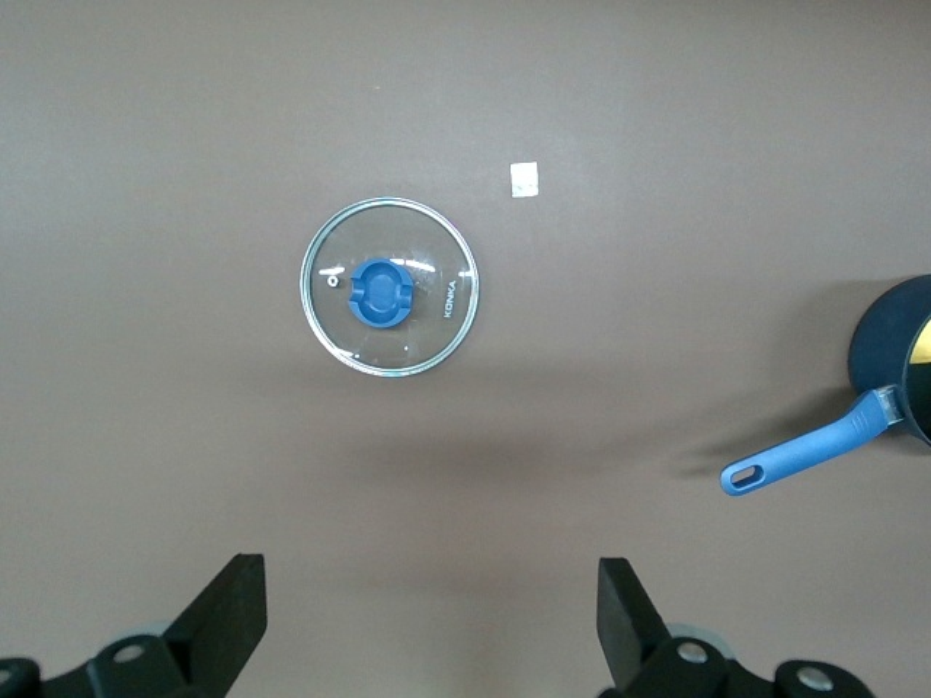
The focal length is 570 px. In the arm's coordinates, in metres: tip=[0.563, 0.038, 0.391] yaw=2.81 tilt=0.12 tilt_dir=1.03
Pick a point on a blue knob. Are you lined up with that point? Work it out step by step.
Blue knob: pixel (383, 284)
Spot straight below the gripper: (469, 336)
Error right in the picture ≈ -0.074 m
Error up in the picture ≈ 0.056 m
Picture right, in the arm's axes = (cos(yaw), sin(yaw)) = (cos(2.81), sin(2.81)) = (-0.946, 0.326)
Picture up, in the arm's axes = (-sin(yaw), cos(yaw)) = (-0.326, -0.946)
Move = error right × picture right + error up × picture up = -0.074 × (-0.946, 0.326) + 0.056 × (-0.326, -0.946) = (0.052, -0.077) m
New position = tip + move = (0.563, 0.038) + (0.052, -0.077) = (0.615, -0.039) m
Distance to move = √(0.052² + (-0.077)²) = 0.093 m
Lined up (within 0.02 m)? 0.093 ≥ 0.02, so no
